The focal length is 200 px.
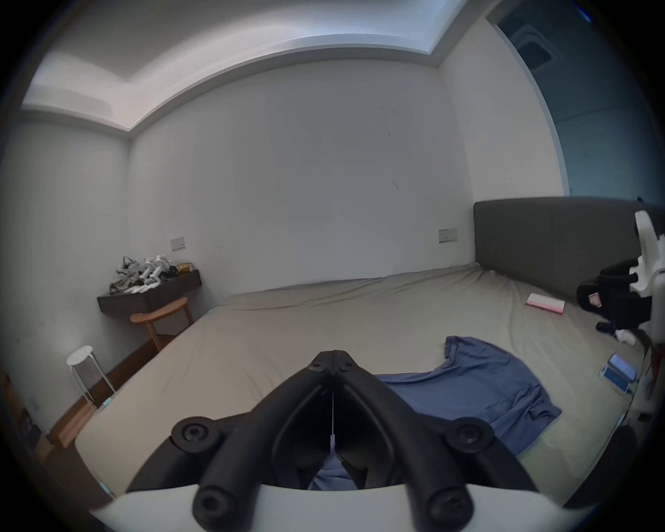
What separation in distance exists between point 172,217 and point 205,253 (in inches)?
18.89

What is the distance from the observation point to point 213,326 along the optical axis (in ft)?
2.950

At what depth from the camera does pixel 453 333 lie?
0.600m

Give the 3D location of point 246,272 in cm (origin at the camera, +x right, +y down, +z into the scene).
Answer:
(-65.0, 3.9, 138.7)

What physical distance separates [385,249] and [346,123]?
0.957 m

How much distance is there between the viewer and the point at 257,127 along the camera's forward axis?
3.774 feet

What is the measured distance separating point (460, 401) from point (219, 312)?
1256 millimetres

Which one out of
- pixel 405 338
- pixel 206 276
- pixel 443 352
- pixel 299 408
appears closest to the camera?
pixel 299 408

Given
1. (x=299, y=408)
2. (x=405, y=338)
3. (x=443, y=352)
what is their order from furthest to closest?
(x=405, y=338)
(x=443, y=352)
(x=299, y=408)

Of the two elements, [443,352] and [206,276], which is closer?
[443,352]

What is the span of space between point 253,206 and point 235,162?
38.6cm

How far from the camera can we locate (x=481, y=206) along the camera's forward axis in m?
1.131

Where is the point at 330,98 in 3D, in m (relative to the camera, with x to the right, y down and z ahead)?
(-0.019, -1.240, 1.107)

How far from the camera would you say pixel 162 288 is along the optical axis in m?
0.974

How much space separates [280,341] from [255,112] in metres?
1.566

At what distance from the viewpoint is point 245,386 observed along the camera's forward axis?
48.6 cm

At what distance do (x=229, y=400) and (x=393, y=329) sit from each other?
0.618m

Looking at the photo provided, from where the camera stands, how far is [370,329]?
749mm

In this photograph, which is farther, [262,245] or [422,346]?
[262,245]

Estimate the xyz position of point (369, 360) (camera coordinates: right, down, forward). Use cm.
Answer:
(11.5, 29.3, 57.0)

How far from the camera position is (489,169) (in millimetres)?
987

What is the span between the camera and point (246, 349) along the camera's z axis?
27.08 inches

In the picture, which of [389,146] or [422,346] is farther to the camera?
[389,146]
